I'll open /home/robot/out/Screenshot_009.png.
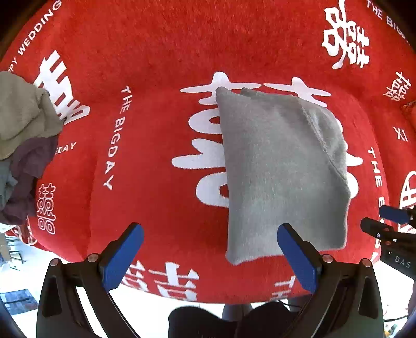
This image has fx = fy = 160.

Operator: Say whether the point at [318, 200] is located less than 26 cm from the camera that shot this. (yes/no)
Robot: Yes
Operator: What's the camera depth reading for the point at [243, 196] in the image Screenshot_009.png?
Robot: Approx. 19.5 cm
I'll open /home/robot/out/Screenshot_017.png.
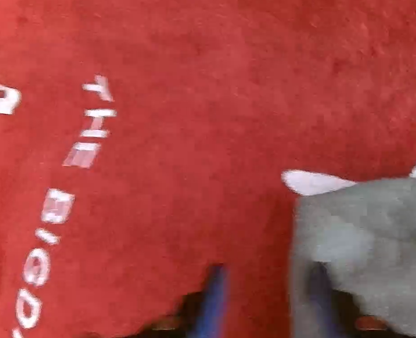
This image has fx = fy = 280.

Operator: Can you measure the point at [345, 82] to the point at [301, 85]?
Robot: Approx. 2.8 cm
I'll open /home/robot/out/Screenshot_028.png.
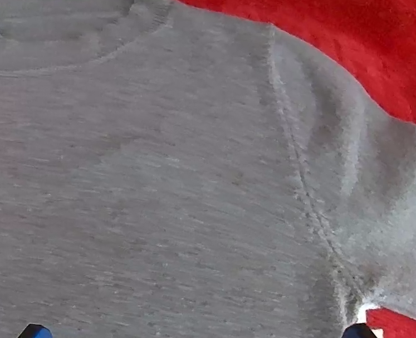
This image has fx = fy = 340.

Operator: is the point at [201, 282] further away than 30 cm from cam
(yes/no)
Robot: No
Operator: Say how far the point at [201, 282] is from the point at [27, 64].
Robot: Approx. 18.6 cm
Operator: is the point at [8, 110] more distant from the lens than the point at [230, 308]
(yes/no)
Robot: Yes
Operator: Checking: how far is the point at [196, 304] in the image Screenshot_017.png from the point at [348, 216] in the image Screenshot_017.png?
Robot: Approx. 10.0 cm
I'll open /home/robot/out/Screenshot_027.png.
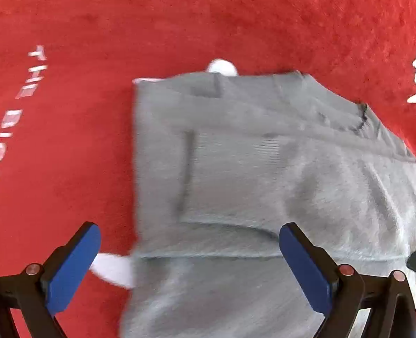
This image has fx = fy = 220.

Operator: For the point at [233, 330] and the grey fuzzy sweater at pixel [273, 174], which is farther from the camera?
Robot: The grey fuzzy sweater at pixel [273, 174]
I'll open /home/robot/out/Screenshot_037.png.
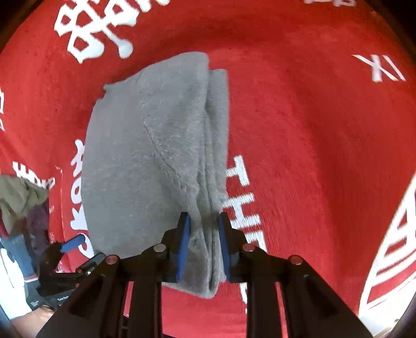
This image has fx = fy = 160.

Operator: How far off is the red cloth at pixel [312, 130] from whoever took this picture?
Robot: Approx. 13.7 cm
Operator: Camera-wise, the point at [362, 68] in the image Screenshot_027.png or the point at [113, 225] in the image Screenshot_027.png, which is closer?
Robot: The point at [113, 225] in the image Screenshot_027.png
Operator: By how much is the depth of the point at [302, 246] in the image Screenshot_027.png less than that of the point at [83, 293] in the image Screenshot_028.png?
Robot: 7.1 cm
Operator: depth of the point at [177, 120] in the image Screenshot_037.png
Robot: Approx. 14.4 cm
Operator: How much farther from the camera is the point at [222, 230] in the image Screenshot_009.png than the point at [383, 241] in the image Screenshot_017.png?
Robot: 11.7 cm
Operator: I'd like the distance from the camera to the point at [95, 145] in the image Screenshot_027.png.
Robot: Approx. 18.3 cm
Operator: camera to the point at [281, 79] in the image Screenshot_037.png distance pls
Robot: Approx. 15.7 cm
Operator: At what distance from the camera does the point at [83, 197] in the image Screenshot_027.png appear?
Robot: Approx. 16.4 cm
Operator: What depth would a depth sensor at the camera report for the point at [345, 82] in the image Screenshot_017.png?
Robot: Approx. 14.8 cm
